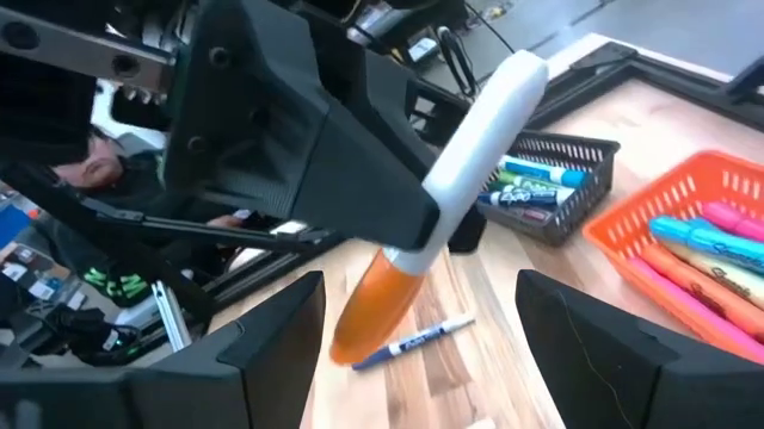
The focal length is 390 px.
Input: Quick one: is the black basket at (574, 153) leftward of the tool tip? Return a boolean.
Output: false
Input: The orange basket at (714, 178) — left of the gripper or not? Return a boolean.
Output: false
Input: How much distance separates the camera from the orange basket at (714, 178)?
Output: Maybe 0.287 m.
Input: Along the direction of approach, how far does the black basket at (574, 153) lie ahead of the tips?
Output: About 0.296 m along the axis.
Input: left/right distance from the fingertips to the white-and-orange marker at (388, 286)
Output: Looks like 0.009 m left.
